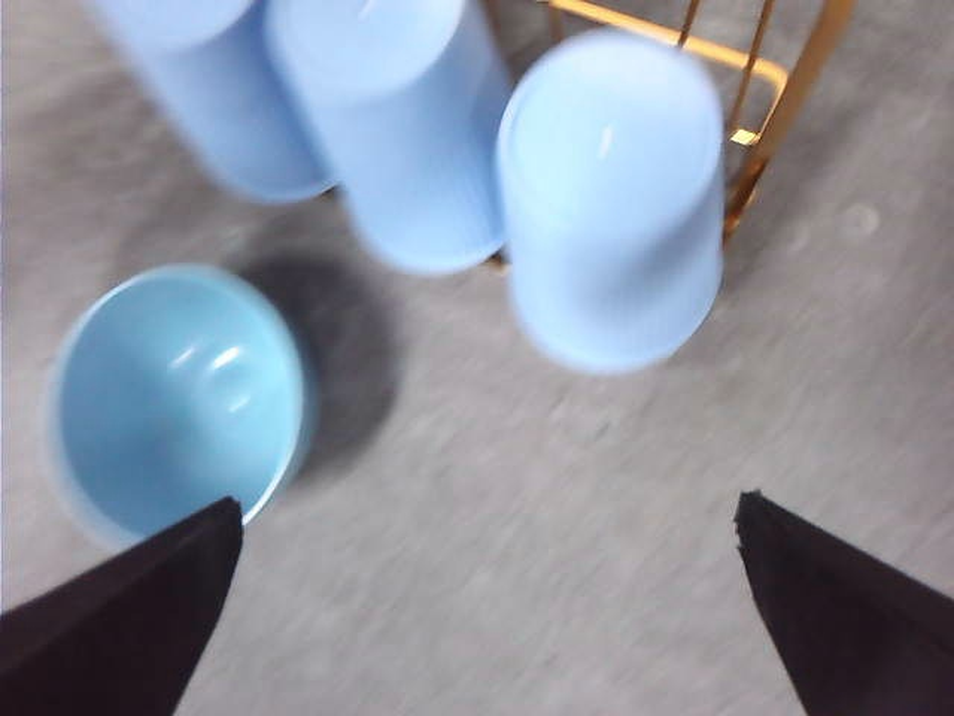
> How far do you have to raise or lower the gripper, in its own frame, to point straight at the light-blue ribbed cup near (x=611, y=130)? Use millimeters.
up by 64
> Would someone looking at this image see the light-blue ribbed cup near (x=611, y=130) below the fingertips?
no
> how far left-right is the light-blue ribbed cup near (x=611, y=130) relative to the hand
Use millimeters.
right by 30
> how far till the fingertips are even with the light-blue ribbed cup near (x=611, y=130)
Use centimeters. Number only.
7.1
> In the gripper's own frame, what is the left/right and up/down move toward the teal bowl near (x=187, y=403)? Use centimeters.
left by 15.0, down by 7.1
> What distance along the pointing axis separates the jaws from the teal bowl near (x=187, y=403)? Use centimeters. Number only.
19.9
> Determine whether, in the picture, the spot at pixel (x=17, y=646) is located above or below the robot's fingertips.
below
